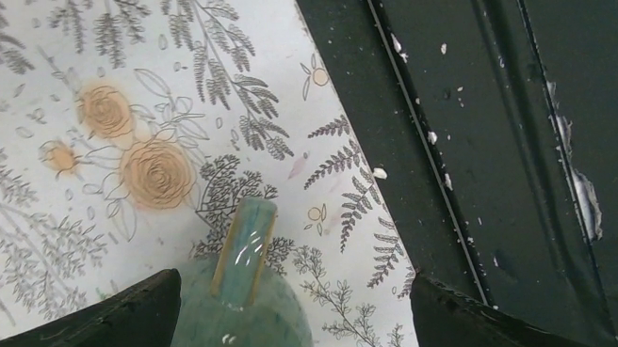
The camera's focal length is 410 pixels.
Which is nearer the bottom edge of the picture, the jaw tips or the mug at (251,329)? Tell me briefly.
The mug at (251,329) is closer to the bottom edge than the jaw tips.

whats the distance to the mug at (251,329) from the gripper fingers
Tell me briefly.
Close to 3.7 cm.

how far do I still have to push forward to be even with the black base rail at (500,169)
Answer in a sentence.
I'd say 8.4 cm.

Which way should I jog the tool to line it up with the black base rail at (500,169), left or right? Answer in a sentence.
It's right for the black base rail at (500,169).

